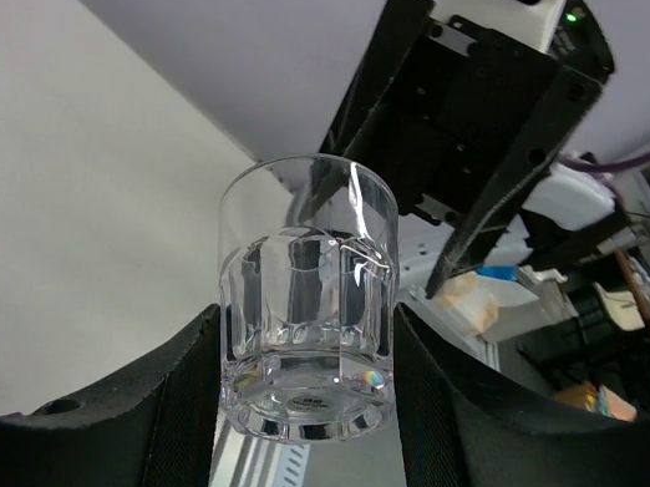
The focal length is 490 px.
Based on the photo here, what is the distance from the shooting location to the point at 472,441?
2.69 inches

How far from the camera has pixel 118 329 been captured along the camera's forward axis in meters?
0.471

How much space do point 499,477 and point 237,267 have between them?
0.309 ft

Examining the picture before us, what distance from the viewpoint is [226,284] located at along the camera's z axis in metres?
0.141

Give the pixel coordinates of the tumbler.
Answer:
(306, 308)

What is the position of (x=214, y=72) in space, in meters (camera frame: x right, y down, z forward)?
(-0.175, -0.270, 0.771)

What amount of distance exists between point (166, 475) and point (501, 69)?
0.219 metres

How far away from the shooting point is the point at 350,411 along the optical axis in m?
0.128

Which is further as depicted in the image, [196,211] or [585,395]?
[585,395]

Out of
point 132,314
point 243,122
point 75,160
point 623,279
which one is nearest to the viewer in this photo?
point 132,314

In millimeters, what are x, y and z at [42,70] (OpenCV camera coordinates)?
(-328, -201, 556)

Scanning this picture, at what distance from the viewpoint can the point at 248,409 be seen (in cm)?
12.8

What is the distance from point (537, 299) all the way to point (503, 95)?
2.698ft

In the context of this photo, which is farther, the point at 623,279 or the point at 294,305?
the point at 623,279

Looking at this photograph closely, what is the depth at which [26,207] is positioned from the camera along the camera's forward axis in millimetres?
462

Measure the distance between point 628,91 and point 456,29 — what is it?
0.599 meters

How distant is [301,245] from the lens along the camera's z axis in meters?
0.136

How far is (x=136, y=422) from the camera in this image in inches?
2.94
